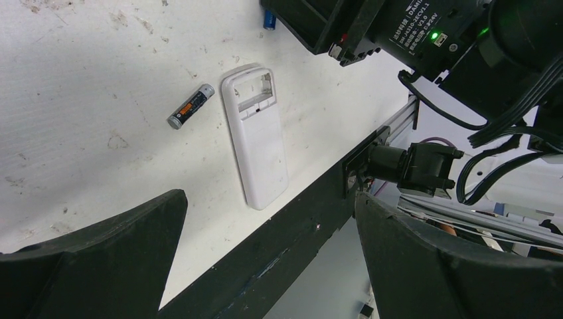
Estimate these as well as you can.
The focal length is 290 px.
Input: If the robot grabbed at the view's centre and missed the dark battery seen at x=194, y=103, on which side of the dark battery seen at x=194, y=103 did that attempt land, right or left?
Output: right
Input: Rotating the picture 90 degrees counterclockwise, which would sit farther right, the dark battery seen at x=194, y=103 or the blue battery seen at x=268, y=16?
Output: the dark battery
